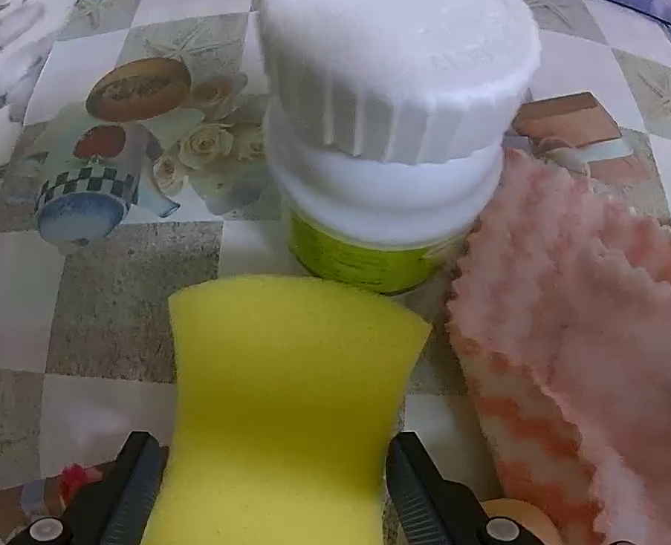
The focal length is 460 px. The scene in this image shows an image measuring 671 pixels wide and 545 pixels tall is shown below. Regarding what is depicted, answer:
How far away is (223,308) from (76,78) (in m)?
0.172

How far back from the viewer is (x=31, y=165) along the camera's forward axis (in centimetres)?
18.0

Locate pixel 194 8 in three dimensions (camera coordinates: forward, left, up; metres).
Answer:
(0.212, 0.071, 0.148)

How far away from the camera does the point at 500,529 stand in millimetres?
72

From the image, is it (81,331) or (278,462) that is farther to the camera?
(81,331)

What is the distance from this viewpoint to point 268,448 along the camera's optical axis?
110 mm

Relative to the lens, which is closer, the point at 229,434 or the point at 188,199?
the point at 229,434

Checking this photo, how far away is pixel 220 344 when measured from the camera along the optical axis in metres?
0.119

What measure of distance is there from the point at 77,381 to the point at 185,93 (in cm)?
13.4

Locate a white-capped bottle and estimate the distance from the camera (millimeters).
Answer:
(391, 112), 66 millimeters

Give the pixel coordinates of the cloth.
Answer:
[637, 394]

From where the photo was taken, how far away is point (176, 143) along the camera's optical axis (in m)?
0.181

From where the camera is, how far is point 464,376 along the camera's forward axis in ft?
0.458

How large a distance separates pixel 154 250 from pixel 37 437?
0.288 feet

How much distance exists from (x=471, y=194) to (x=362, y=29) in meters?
0.043

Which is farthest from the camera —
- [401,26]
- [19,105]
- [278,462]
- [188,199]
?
[19,105]

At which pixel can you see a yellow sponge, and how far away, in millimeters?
(284, 446), 110 millimeters

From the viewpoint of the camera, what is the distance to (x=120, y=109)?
0.188 meters

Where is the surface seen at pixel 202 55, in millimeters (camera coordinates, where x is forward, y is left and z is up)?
(198, 61, 108)

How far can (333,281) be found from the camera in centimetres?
12.8
